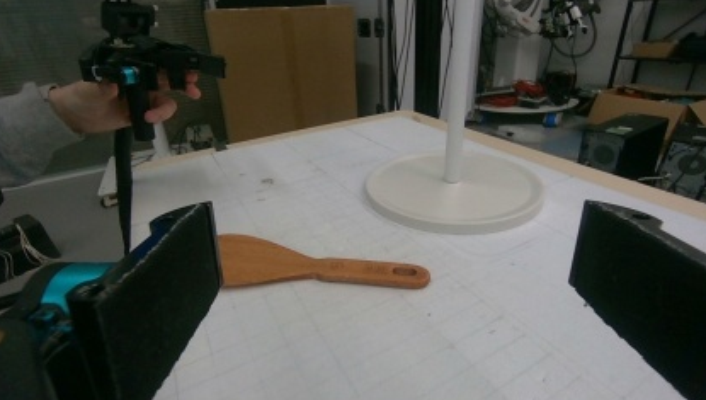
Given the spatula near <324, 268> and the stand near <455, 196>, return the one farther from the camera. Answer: the stand
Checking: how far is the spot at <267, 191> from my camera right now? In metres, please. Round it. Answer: 0.48 metres
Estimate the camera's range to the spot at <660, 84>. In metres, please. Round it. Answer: 2.96 metres
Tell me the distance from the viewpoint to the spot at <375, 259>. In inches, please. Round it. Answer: 13 inches
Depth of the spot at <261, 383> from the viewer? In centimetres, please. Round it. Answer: 23 centimetres
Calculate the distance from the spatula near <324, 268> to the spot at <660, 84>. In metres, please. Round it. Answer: 3.79 metres
